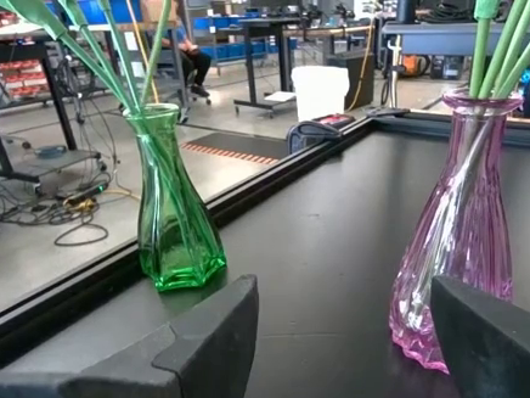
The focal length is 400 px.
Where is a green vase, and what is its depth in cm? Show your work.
Location: (181, 250)
Endpoints: (138, 116), (191, 287)
Apparent span = √((191 - 138)² + (287 - 116)²) = 179 px
Real span ≈ 12.7 cm
Depth = focal length · real span / apparent span = 400 · 12.7 / 179 = 28.4 cm
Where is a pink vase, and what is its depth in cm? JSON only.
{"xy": [460, 247], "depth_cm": 19.2}
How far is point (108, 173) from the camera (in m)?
2.84
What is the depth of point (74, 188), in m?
2.64
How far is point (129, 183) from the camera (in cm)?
273.2
